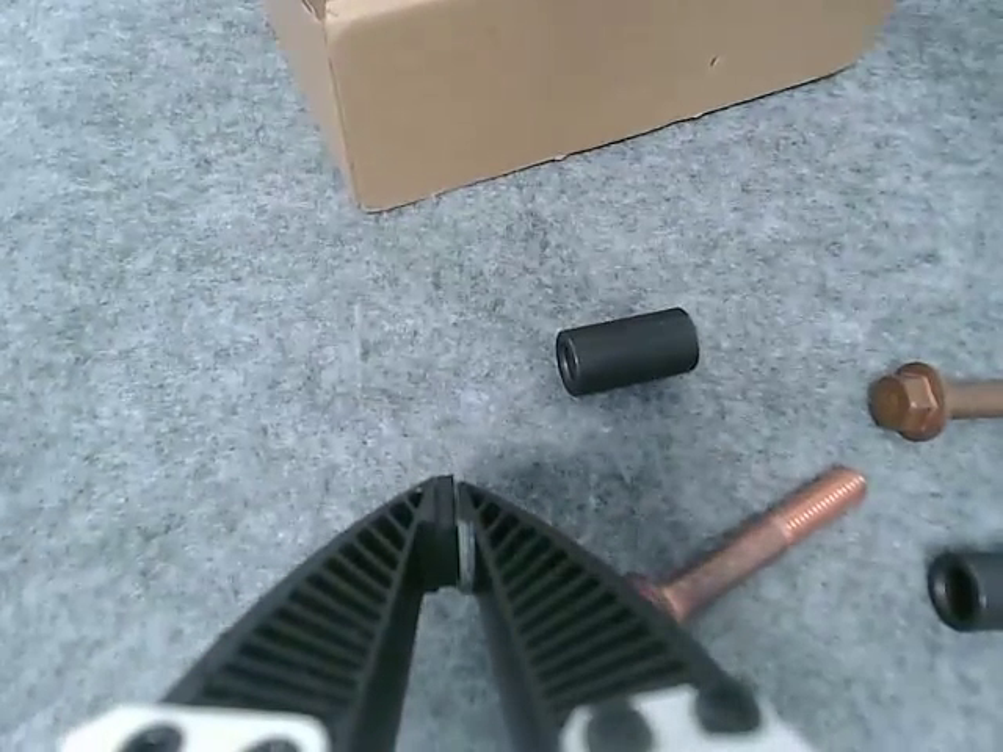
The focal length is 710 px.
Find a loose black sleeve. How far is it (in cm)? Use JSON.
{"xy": [627, 350], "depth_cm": 18.2}
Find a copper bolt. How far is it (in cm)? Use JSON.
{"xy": [760, 541], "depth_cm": 16.7}
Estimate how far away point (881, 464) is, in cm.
18.9
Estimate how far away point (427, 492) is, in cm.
12.1
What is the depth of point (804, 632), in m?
0.169
